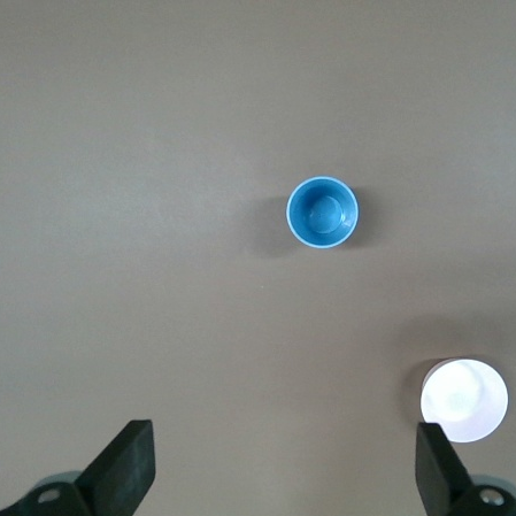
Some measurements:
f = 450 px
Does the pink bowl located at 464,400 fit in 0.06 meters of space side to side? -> no
